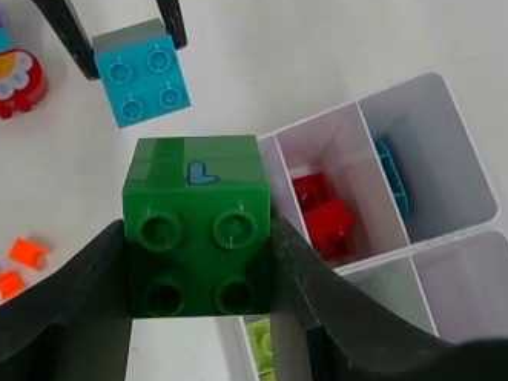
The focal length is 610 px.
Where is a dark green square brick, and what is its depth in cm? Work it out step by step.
Location: (197, 229)
Opposite edges: (124, 231), (271, 222)
Apparent size = √((271 − 124)² + (231 − 222)²) = 147 px
Physical size ≈ 3.2 cm
Distance = focal length × physical size ÷ apparent size = 610 × 3.2 ÷ 147 = 13.3 cm
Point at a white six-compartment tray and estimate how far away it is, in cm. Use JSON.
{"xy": [451, 166], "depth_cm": 36.4}
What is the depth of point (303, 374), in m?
0.08
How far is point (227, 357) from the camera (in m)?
0.42
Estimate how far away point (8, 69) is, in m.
0.45
